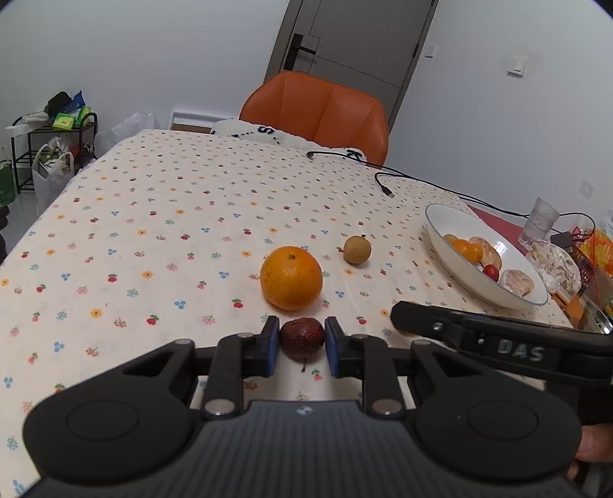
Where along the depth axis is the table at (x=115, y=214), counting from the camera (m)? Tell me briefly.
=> 0.210 meters, roughly.
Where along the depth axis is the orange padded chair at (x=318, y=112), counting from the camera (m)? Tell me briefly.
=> 0.849 meters, roughly.
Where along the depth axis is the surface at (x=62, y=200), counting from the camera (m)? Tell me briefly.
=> 0.198 meters, roughly.
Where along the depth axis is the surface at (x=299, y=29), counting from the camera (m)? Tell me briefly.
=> 1.216 meters, roughly.
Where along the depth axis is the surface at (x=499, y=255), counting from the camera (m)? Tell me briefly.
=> 0.333 meters, roughly.
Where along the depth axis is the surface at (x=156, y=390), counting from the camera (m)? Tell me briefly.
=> 0.060 meters, roughly.
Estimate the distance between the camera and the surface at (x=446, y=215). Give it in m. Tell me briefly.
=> The depth is 0.372 meters.
